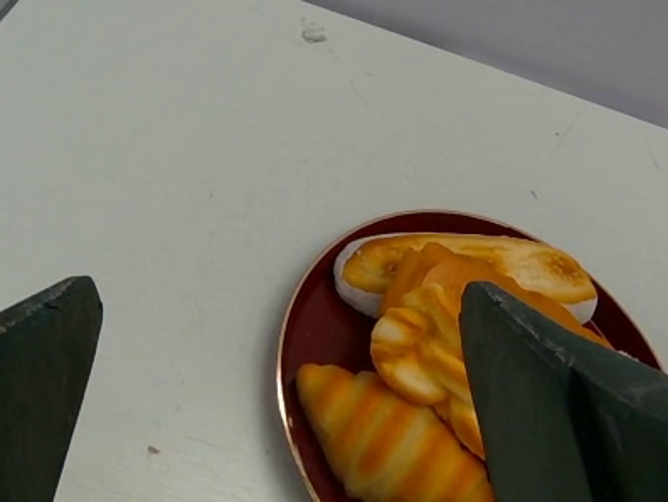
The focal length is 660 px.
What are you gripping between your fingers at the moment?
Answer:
Nothing, the fingers are open
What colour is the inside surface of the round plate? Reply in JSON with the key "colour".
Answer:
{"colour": "dark red"}
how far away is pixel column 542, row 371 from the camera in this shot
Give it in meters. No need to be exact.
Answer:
0.10m.
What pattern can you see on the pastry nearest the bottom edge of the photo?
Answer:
It has alternating lighter and darker golden-orange stripes across it.
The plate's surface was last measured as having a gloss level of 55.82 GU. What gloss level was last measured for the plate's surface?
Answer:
The plate's surface was last measured at a gloss level of 55.82 GU.
